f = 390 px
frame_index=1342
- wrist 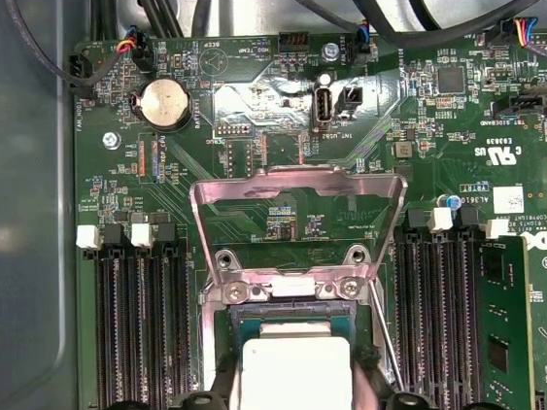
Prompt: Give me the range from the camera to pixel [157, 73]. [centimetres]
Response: 16.7 cm

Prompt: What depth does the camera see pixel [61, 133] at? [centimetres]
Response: 15.9 cm

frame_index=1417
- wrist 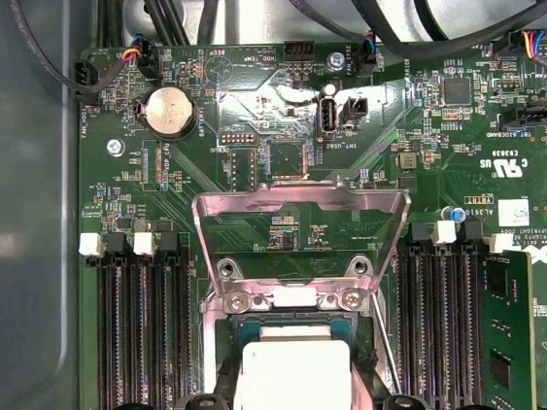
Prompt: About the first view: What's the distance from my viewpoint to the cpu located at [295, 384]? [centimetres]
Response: 13.7 cm

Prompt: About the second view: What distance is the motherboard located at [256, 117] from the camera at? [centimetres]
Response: 16.7 cm

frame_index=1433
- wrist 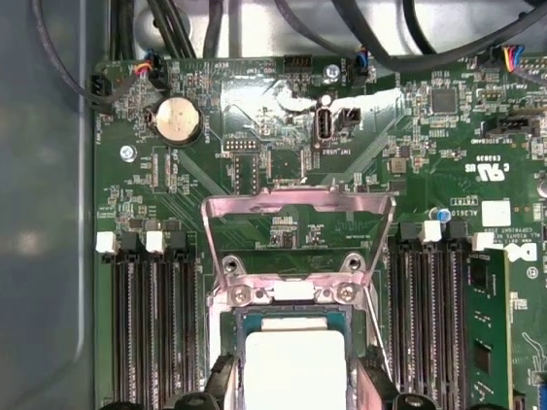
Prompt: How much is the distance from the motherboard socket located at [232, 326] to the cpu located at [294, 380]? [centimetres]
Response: 3.6 cm

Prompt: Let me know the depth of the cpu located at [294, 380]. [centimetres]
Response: 16.7 cm

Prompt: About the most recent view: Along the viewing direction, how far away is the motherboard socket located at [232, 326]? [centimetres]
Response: 17.4 cm

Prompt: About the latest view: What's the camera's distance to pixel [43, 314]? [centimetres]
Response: 14.3 cm

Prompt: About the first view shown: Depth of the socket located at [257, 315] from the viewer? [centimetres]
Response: 15.7 cm

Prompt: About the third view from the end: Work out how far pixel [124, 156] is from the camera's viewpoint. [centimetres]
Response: 16.5 cm

